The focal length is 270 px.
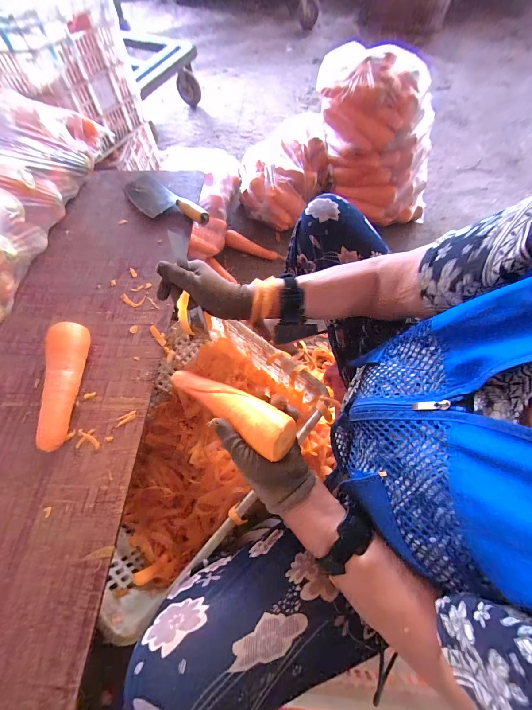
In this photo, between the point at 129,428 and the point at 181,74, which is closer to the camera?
the point at 129,428

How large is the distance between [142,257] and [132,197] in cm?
18.5

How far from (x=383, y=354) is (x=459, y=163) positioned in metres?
1.268

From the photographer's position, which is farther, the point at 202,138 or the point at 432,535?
the point at 202,138

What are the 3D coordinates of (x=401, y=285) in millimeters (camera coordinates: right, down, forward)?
(172, -88, 349)

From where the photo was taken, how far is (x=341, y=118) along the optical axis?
789 mm

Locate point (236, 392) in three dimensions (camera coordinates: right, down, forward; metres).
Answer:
(-0.038, 0.048, 0.355)

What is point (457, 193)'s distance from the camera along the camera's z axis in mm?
1041

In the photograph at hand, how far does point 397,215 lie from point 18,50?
1048 mm

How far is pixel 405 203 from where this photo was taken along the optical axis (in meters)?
0.921

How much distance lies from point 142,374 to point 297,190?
810mm

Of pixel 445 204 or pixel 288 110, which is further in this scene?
pixel 288 110

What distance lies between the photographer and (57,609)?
0.349 m

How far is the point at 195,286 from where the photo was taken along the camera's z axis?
1.304ft

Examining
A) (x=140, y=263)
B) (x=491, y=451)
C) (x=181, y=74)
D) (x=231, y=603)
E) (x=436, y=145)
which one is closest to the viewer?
(x=491, y=451)

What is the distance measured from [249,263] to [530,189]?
111.8 centimetres

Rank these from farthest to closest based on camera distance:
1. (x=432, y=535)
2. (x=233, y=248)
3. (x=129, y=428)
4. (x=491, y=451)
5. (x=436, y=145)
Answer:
(x=436, y=145) > (x=233, y=248) > (x=129, y=428) > (x=432, y=535) > (x=491, y=451)

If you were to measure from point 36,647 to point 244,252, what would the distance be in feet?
3.321

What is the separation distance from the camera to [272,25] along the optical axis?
1.589 metres

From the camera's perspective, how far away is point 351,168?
88.1cm

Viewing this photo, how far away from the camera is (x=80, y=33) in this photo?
2.097 feet

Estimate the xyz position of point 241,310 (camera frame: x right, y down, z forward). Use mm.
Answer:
(-37, -69, 419)

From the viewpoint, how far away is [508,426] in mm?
205
